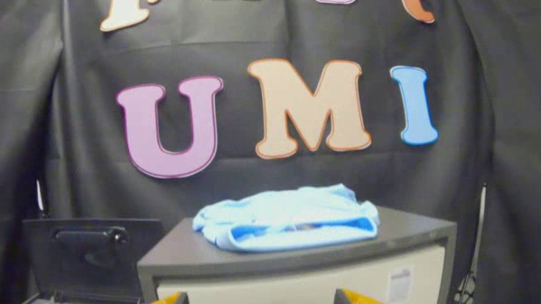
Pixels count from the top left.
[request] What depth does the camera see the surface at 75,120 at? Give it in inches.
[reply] It's 29 in away.
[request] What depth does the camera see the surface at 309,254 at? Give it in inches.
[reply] It's 11 in away.
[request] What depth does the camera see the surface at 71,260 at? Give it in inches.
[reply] It's 20 in away.
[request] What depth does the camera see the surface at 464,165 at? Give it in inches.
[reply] It's 38 in away.
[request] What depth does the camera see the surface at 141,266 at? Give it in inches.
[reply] It's 10 in away.
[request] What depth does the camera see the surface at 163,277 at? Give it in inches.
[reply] It's 11 in away.
